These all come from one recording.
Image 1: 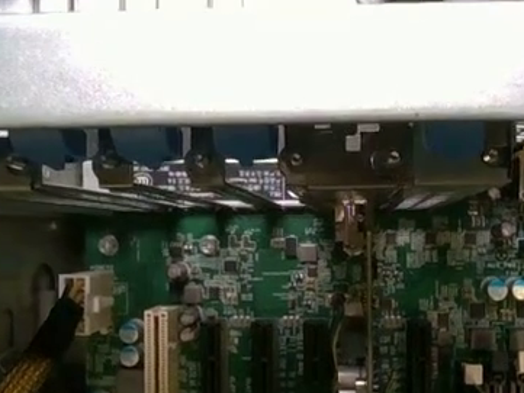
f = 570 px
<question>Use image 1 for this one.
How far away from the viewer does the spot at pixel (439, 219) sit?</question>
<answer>22.4 centimeters</answer>
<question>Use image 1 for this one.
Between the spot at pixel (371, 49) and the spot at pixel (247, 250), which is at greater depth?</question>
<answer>the spot at pixel (247, 250)</answer>
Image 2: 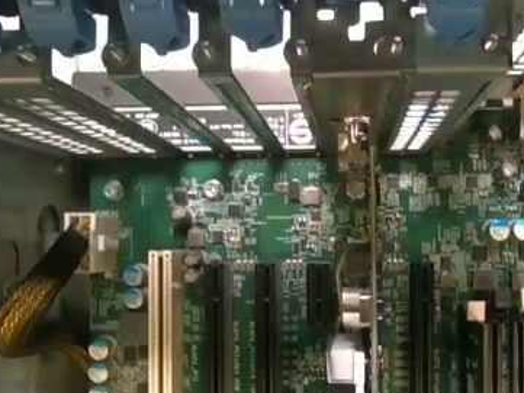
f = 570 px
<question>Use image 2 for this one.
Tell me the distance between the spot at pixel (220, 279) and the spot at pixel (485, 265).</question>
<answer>10.7 centimeters</answer>
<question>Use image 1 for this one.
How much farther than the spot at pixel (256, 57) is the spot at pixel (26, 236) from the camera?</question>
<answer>13.6 centimeters</answer>
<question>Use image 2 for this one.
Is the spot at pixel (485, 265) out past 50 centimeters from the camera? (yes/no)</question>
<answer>no</answer>
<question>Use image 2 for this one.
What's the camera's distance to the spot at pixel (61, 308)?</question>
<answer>23.0 centimeters</answer>
